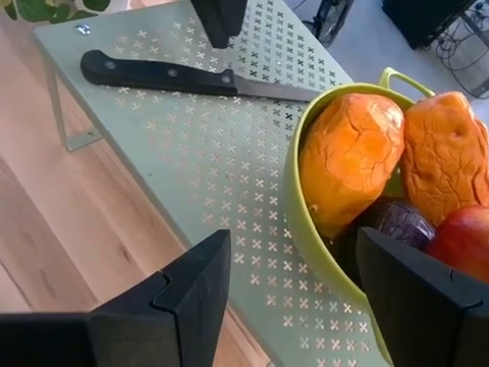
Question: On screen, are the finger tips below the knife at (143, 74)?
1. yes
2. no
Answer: 1. yes

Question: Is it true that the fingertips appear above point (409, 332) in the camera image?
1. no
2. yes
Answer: 2. yes

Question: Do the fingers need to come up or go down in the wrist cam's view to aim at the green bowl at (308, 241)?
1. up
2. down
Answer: 2. down

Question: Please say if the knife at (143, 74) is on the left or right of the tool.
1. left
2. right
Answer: 1. left

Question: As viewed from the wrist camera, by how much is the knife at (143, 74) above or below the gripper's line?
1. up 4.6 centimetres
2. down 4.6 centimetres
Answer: 1. up 4.6 centimetres

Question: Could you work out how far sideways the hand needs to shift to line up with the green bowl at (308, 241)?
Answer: Right 0.8 centimetres

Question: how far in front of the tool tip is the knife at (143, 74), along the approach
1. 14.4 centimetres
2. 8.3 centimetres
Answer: 1. 14.4 centimetres

